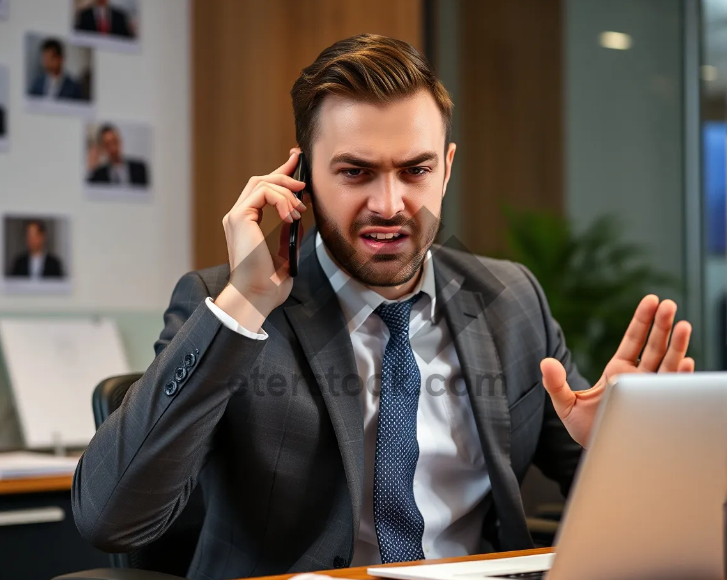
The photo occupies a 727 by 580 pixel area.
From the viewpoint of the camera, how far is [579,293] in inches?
124

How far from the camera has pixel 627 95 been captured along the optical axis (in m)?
3.02

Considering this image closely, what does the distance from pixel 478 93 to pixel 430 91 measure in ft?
6.54

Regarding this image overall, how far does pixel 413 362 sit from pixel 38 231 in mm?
1818

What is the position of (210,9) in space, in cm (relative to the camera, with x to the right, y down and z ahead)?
(-54, -98, 323)

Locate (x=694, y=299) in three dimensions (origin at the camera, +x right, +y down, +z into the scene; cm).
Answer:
(103, 3, 286)

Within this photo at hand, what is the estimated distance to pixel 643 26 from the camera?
2.98 meters

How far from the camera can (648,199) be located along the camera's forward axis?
2980 mm

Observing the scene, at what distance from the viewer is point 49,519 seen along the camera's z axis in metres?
2.22

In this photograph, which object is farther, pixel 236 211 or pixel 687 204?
pixel 687 204

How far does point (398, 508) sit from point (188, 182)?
2054 mm

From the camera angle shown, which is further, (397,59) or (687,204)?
(687,204)

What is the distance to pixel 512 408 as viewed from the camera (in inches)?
62.9

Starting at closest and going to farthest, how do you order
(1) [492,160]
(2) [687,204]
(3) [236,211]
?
(3) [236,211]
(2) [687,204]
(1) [492,160]

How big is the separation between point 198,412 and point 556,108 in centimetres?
230

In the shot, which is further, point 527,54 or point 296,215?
point 527,54

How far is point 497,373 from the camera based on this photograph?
1.60 metres

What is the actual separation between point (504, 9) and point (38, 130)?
171cm

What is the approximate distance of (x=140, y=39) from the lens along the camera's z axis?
3.15 metres

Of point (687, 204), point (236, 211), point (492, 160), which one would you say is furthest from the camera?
point (492, 160)

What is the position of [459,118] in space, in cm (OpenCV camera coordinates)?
(37, -65, 352)

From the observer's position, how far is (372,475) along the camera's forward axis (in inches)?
57.3

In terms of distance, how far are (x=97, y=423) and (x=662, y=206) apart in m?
2.07
